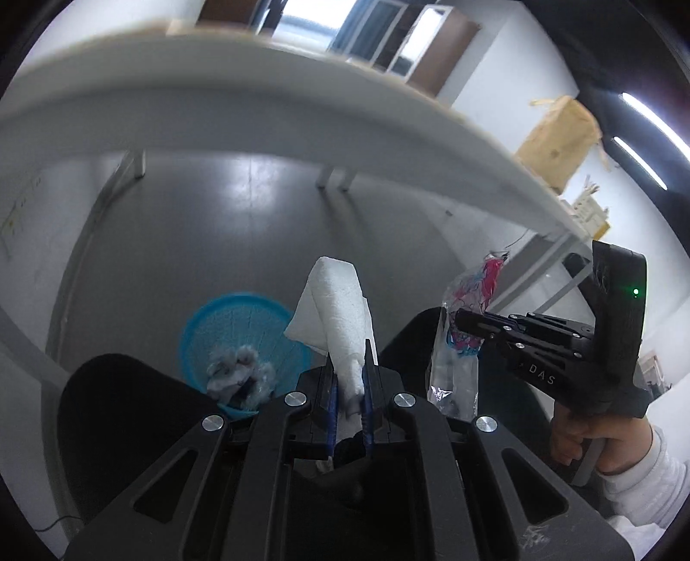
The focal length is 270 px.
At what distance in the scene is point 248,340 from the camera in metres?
0.64

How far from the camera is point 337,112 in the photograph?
0.353 ft

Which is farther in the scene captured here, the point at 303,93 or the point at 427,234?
the point at 427,234

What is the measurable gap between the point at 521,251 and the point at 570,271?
4.10 meters

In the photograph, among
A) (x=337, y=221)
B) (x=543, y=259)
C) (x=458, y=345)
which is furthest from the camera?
(x=337, y=221)

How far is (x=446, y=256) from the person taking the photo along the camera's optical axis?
5.008 ft

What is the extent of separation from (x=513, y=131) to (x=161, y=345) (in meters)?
3.54

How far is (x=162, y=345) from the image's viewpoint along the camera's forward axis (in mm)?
593

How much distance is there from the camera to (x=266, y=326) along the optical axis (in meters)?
0.60

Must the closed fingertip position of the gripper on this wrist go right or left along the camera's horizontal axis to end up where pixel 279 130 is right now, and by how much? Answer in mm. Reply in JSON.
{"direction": "left", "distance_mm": 33}

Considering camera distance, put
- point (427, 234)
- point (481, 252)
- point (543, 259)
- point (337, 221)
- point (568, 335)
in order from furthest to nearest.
point (481, 252), point (427, 234), point (337, 221), point (543, 259), point (568, 335)

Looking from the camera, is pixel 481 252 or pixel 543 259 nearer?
pixel 543 259

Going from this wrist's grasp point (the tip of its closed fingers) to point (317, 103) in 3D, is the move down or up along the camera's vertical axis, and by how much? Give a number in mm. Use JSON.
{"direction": "up", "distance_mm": 118}

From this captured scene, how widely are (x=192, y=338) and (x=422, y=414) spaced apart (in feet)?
1.63

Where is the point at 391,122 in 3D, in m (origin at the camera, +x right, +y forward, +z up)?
(0.023, 0.120, 0.086)

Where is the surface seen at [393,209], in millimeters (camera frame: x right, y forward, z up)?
(283, 1614, 482)

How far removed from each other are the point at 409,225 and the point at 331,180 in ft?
1.81

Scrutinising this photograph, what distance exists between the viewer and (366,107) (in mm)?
107

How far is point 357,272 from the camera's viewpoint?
3.620 ft

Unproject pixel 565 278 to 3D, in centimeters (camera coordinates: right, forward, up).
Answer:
(327.4, 300.9, 12.5)

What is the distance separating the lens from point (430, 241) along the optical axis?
156.2 centimetres

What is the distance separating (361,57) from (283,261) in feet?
9.79

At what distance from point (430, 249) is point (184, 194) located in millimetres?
1336

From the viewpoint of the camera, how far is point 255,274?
88.2 cm

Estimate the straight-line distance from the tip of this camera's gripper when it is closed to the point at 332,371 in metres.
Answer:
0.02

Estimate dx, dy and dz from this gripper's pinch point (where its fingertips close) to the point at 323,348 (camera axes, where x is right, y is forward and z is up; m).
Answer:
(-0.012, -0.004, 0.005)

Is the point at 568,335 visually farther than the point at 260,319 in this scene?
No
